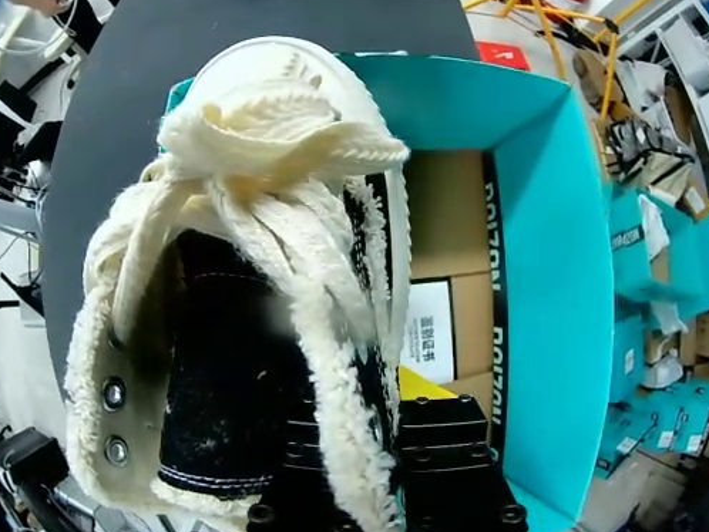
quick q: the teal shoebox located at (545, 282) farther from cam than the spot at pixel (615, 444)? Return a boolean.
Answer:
False
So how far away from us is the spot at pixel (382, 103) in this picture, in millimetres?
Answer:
Approx. 201 millimetres.
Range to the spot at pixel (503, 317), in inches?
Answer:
Approx. 10.8 inches.
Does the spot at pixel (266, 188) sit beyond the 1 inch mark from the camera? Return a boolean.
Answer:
True
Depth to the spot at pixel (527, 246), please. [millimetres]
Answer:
Approx. 238 millimetres.
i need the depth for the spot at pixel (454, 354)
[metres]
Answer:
Approx. 0.295 metres.
